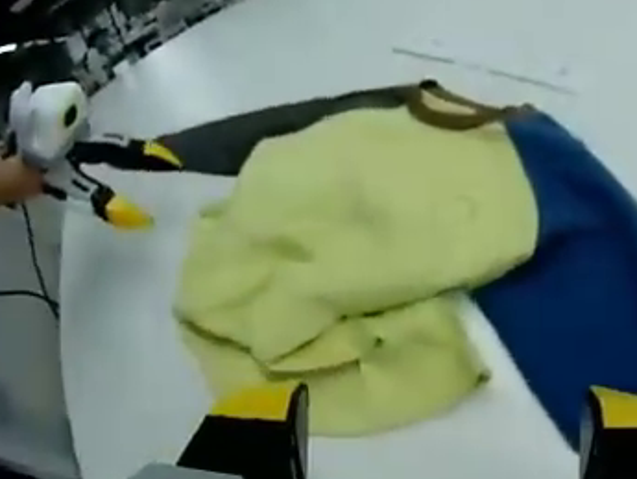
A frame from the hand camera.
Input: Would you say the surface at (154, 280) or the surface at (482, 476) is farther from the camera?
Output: surface at (154, 280)
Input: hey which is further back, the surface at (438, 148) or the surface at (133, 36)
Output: surface at (133, 36)
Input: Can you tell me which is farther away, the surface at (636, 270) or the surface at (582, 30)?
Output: surface at (582, 30)
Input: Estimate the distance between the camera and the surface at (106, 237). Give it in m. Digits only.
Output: 0.456
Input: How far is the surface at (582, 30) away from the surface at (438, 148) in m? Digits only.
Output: 0.330
